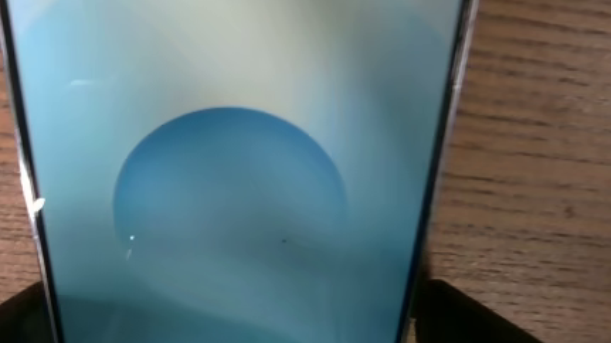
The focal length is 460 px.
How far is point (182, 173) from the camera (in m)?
0.08
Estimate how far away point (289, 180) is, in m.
0.08
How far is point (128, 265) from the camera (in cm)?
8.7
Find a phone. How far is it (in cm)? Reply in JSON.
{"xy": [236, 55], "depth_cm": 7.3}
